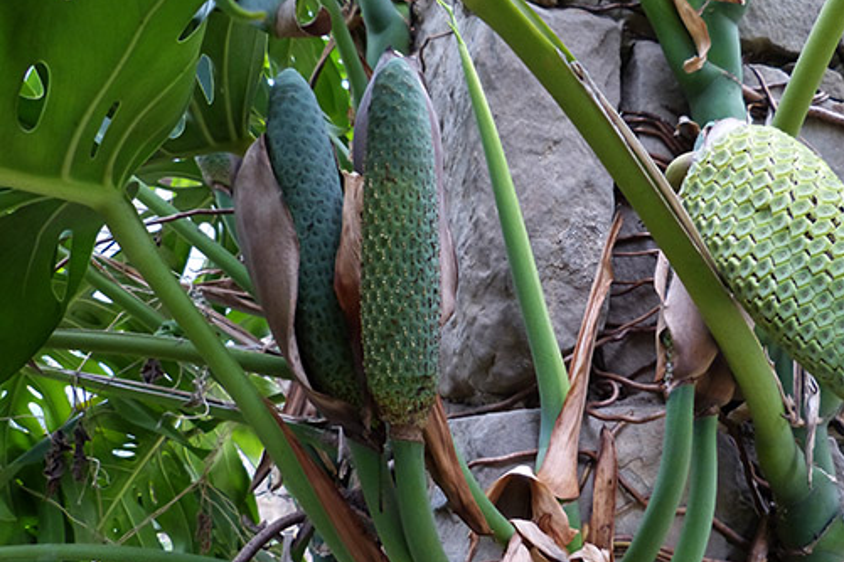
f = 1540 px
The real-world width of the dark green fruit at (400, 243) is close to 45 mm.
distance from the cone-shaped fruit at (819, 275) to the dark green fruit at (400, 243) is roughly 250 mm
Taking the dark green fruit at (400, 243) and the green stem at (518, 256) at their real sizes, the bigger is the green stem.
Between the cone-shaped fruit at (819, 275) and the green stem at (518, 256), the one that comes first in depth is the cone-shaped fruit.
